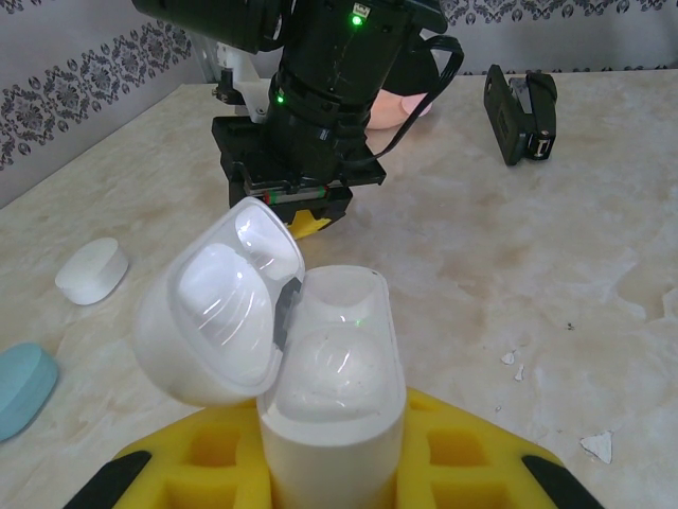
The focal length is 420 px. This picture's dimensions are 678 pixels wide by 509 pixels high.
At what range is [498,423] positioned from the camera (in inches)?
8.15

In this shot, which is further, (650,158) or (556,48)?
(556,48)

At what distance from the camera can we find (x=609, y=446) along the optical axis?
189mm

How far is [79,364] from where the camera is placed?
0.285 metres

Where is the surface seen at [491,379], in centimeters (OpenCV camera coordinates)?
(8.6, 6.6, 22.5)

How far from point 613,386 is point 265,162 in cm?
22.3

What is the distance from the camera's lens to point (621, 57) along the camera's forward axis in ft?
1.749

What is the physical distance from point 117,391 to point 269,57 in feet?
1.996

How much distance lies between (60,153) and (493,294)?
55.9 cm

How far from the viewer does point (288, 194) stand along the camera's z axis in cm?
24.8

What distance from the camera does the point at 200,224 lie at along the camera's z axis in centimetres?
38.6

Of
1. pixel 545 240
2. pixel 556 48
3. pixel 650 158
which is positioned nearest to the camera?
pixel 545 240

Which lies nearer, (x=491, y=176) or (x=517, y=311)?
(x=517, y=311)

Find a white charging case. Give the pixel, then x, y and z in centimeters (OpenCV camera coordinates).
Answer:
(331, 393), at (0.0, 2.0, 6.1)

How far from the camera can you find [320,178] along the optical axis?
251 mm

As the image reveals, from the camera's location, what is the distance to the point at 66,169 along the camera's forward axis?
536 mm

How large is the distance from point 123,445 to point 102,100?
52.6 cm

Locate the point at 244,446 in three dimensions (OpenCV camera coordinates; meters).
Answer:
(-0.013, 0.029, 0.063)
